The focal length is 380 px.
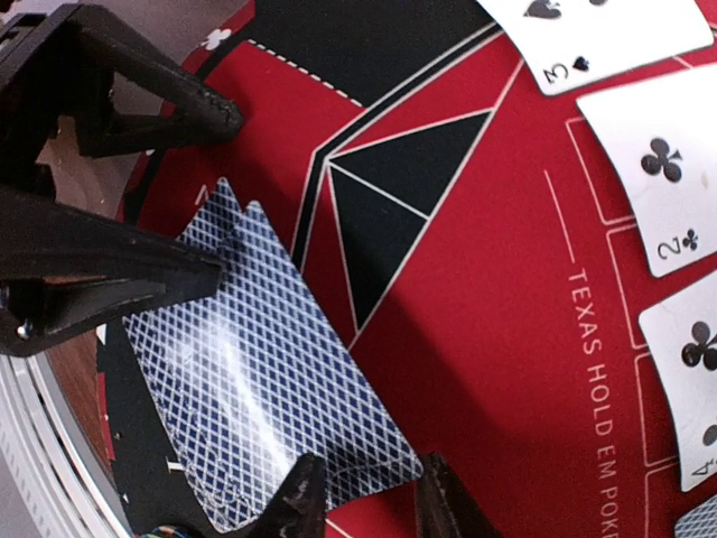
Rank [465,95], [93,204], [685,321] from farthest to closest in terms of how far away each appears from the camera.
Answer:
[93,204]
[465,95]
[685,321]

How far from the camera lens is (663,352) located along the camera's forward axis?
0.08 meters

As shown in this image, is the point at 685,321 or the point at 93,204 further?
the point at 93,204

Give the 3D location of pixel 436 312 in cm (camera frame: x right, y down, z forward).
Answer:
(2.1, 1.3, 10.7)

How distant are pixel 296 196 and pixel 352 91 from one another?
0.04 meters

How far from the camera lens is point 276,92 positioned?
138 millimetres

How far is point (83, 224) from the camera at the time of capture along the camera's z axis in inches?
2.80

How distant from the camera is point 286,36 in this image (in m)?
0.14

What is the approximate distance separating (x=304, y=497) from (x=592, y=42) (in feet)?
0.51

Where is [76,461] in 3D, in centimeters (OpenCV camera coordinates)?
(-16.5, 11.2, 15.5)

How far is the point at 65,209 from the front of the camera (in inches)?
2.70

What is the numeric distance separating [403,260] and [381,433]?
5.0cm

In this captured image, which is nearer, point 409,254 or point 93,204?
point 409,254

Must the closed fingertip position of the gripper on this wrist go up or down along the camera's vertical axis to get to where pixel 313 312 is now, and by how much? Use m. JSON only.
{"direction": "up", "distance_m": 0.043}

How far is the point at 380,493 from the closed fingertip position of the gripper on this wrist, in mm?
20

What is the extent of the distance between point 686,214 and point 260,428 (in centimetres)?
13.9

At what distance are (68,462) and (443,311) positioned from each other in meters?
0.23

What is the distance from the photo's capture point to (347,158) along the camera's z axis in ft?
0.41

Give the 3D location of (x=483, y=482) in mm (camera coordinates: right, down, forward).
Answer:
(35, 63, 95)

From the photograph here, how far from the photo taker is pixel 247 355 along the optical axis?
0.10 meters

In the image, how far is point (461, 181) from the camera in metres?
0.11

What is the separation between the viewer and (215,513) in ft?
0.31

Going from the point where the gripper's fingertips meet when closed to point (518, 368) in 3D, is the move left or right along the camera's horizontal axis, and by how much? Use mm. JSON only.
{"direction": "right", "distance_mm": 42}

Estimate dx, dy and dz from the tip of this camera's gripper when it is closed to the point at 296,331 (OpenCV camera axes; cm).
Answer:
(-1.9, -3.7, 0.6)

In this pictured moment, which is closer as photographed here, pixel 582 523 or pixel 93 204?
pixel 582 523

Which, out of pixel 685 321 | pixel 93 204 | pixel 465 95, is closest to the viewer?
pixel 685 321

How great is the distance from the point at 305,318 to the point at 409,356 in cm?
3.3
